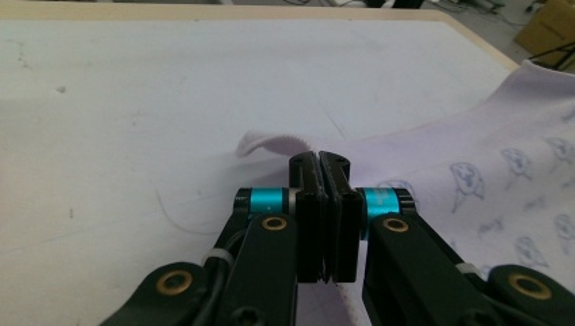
Determine whether pixel (137,253) is positioned at a distance of less than 36 centimetres from the camera. (yes/no)
yes

Determine whether pixel (294,57) is positioned at a distance of less than 15 centimetres from the camera. (yes/no)
no

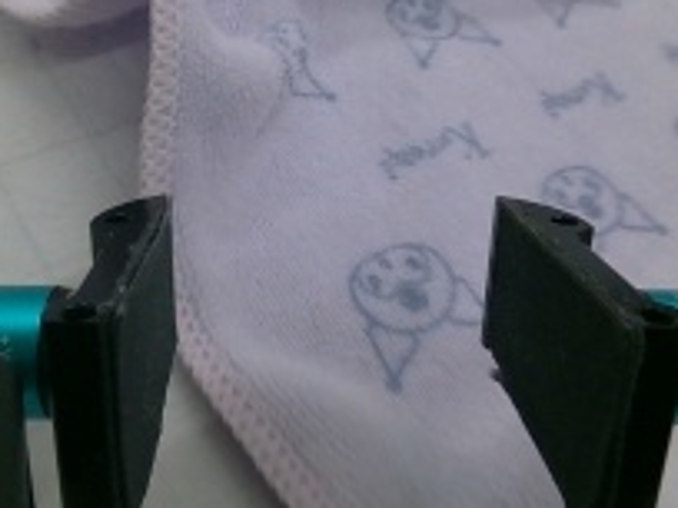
Determine whether pixel (181,393) is positioned at a distance of less than 5 centimetres from the camera. (yes/no)
no

Determine whether pixel (124,433) is positioned at a distance of less than 3.5 centimetres from the camera. (yes/no)
no

